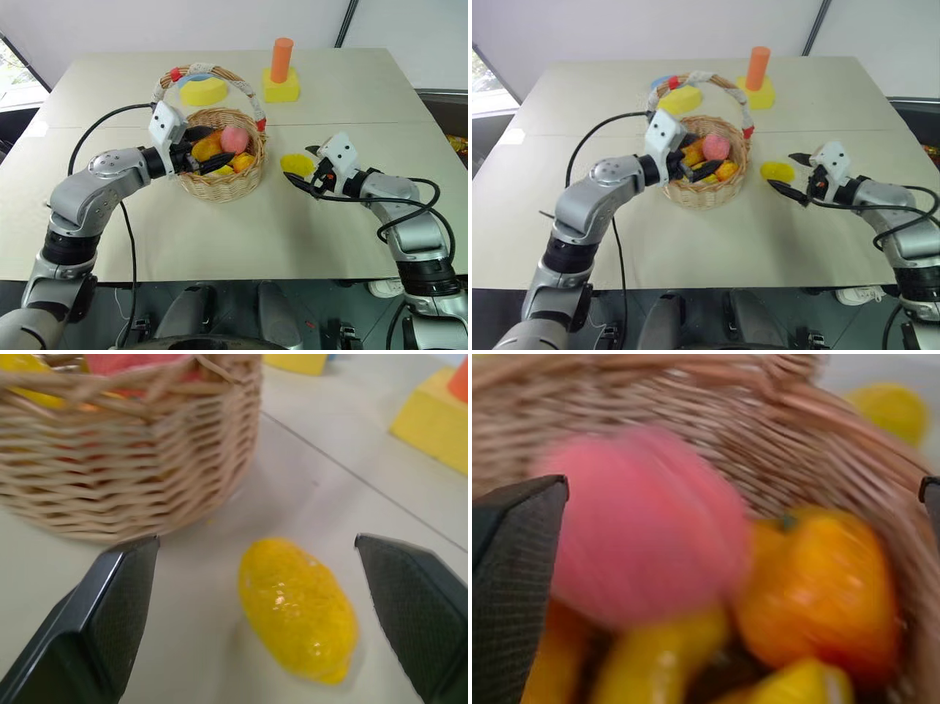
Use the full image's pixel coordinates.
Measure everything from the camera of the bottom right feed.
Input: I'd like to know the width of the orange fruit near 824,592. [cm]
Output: Approximately 4.6 centimeters.
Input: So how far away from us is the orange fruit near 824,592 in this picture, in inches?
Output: About 6.3 inches from the camera.
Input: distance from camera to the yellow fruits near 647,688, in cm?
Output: Depth: 16.0 centimeters.
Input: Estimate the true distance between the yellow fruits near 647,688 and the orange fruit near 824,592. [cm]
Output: Around 6.0 centimeters.
